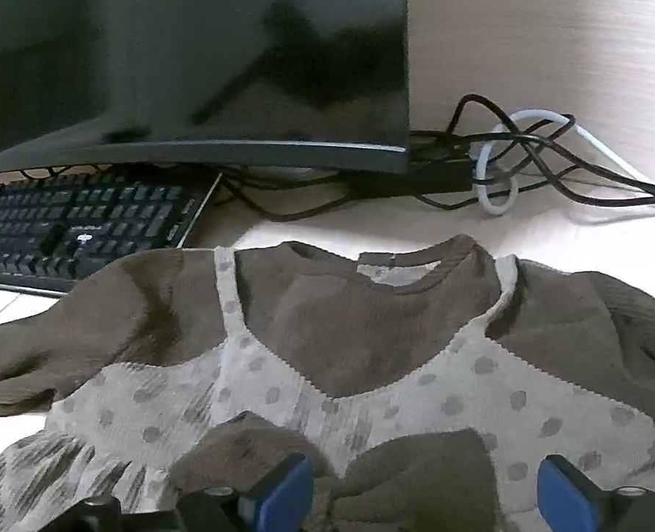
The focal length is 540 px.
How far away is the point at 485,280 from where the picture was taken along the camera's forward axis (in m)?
0.304

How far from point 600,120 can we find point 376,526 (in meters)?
0.406

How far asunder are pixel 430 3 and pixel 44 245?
0.416 metres

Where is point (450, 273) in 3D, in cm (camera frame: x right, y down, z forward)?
(7.1, 0.4, 31.5)

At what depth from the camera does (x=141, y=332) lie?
32.5cm

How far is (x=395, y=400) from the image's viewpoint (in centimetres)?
26.1

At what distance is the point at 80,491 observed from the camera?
0.251 metres

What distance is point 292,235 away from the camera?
47.0 centimetres

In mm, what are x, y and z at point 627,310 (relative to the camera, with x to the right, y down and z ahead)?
(153, 20, 252)

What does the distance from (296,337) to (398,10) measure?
0.614 feet

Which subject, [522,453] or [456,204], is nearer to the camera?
[522,453]

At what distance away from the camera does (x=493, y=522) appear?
0.192 meters

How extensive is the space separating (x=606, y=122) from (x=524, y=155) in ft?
0.313

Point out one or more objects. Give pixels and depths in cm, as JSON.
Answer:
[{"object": "dress", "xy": [344, 369], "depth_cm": 27.7}]

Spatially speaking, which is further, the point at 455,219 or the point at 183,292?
the point at 455,219

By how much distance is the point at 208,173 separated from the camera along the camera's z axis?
1.543 feet

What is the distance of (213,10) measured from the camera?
0.333m
